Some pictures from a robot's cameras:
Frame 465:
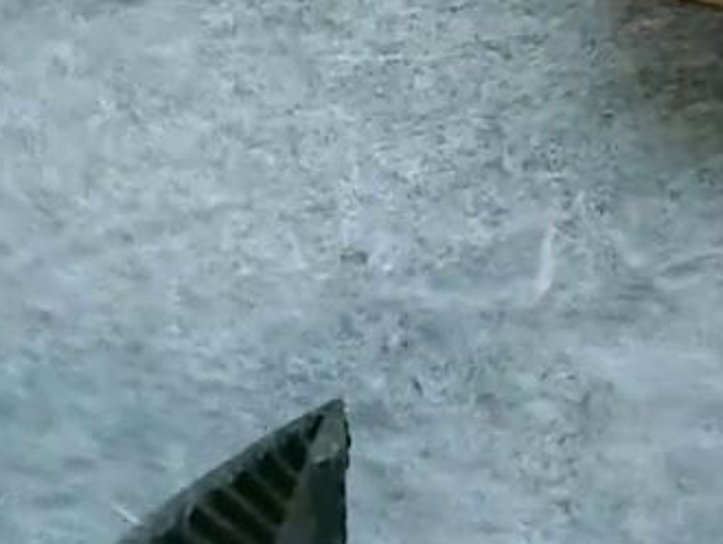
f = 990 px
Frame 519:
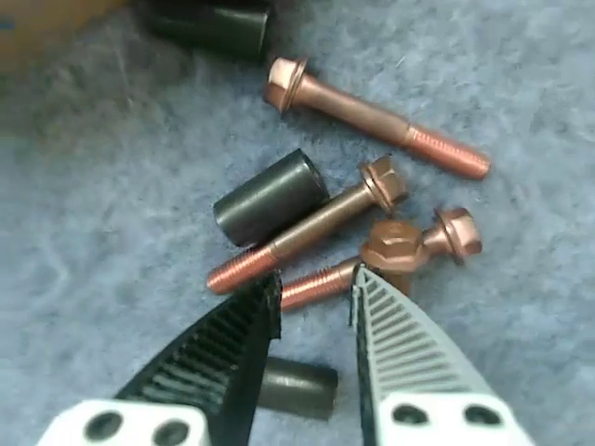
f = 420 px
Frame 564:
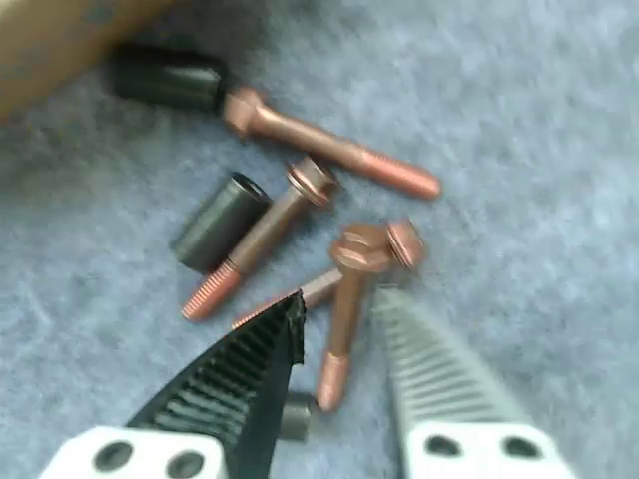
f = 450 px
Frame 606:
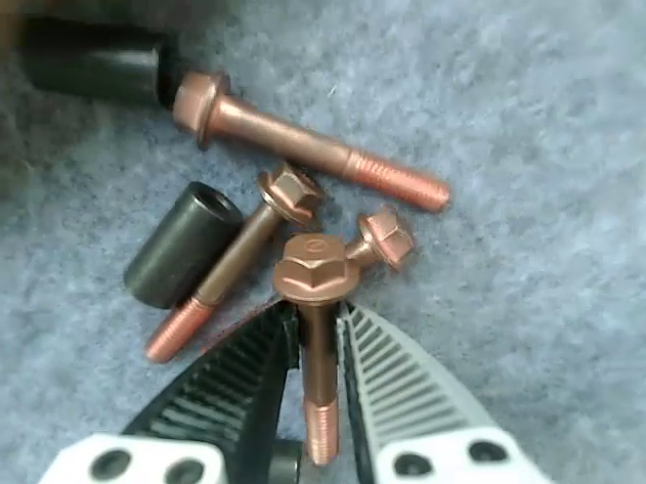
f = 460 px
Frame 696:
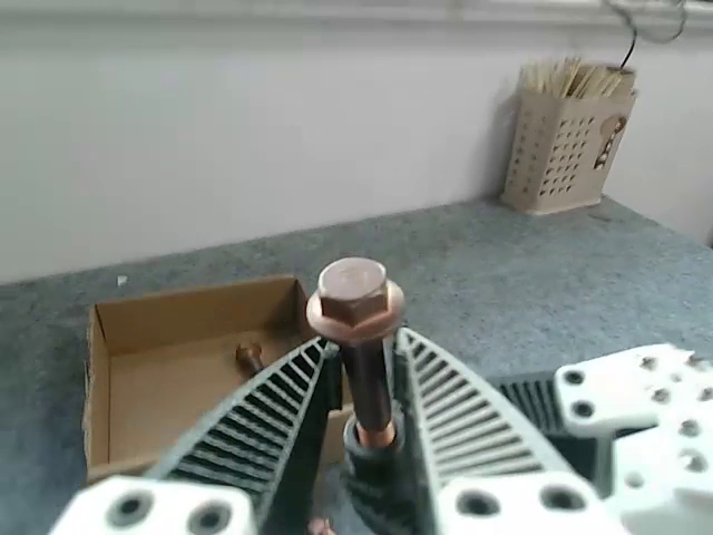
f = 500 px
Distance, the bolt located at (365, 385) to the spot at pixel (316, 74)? 0.447 meters
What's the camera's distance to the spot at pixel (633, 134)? 0.777 meters
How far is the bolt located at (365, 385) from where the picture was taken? 0.121 meters
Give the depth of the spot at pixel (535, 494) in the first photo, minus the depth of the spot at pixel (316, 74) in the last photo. -0.345 meters
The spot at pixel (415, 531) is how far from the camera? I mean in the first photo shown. 0.160 meters
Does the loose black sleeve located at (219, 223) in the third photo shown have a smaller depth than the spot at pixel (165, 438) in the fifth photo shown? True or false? True
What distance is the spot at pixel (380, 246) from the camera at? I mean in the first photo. 0.176 meters
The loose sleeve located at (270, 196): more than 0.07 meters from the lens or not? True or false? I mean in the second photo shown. True
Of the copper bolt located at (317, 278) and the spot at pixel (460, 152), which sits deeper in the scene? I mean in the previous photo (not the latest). The spot at pixel (460, 152)
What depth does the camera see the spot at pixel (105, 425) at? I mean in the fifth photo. 0.325 meters
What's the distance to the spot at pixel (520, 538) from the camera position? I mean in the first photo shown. 0.159 meters
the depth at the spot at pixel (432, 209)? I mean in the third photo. 0.168 meters
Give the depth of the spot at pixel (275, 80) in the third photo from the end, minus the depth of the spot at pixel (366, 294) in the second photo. 0.047 meters
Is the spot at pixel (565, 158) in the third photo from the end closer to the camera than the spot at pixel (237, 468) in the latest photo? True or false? False
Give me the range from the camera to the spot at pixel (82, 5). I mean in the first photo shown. 0.193 meters
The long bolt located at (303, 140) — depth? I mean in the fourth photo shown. 0.129 meters
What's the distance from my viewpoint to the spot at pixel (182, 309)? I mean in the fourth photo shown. 0.143 meters
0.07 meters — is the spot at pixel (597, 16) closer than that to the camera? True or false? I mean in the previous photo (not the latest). False
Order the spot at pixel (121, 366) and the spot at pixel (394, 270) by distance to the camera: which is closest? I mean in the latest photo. The spot at pixel (121, 366)
